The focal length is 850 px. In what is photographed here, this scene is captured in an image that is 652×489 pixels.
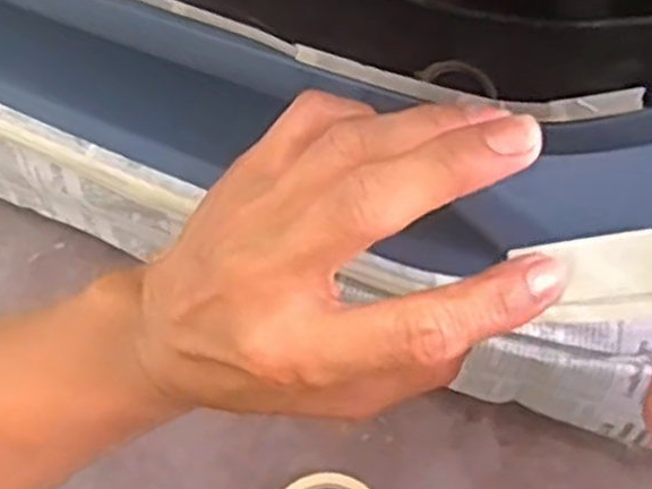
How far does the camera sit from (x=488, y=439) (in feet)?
2.28

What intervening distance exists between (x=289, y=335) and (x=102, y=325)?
3.45 inches

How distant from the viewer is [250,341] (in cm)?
24.8

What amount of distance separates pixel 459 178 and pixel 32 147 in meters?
0.39

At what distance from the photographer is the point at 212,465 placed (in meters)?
0.67

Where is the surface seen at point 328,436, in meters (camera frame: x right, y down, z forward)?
(0.000, 0.150, 0.677)

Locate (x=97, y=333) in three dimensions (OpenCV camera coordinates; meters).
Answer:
(-0.081, 0.031, 0.298)

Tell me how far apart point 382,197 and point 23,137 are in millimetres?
381

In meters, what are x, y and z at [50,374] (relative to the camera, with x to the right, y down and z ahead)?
(-0.097, 0.045, 0.294)

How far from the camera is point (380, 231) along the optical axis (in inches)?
9.01

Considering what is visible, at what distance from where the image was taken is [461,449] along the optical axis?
0.69m

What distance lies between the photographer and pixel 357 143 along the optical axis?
0.24m

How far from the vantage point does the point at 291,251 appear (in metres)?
0.24

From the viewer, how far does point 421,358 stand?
0.24 metres

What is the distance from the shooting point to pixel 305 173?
9.90 inches
